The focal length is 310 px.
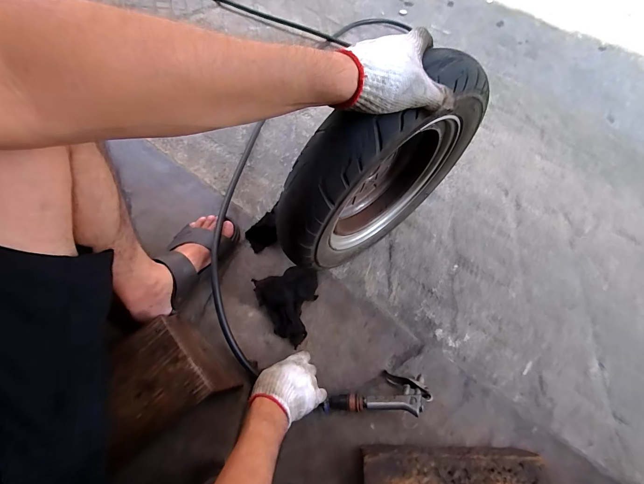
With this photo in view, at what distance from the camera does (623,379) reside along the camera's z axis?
0.63m

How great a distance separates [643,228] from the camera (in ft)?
2.77

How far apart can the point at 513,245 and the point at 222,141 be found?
742mm

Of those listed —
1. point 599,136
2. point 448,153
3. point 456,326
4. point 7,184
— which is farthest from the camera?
point 599,136

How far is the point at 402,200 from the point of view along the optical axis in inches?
24.19

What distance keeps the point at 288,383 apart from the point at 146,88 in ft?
1.38

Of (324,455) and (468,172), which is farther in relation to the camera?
(468,172)

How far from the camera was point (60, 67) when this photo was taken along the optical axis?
17.9 centimetres

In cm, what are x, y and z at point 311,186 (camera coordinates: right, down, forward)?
(-1.2, -6.4, 35.9)

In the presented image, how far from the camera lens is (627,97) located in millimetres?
1169

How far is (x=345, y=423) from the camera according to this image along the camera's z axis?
1.832ft

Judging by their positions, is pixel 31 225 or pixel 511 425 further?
pixel 511 425

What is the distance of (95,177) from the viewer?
31.7 cm

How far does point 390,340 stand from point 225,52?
0.54 m

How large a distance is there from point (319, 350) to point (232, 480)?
27.9cm

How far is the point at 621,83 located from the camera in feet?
3.91

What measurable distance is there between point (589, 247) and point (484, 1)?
1146 mm

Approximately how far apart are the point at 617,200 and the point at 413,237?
25.88 inches

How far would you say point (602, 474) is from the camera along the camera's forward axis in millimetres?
551

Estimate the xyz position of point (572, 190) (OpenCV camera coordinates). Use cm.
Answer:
(69.4, -14.3, 85.7)

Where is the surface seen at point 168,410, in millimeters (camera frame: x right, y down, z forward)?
(-228, 250, 459)

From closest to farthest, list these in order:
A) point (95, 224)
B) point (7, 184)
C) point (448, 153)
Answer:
1. point (7, 184)
2. point (95, 224)
3. point (448, 153)
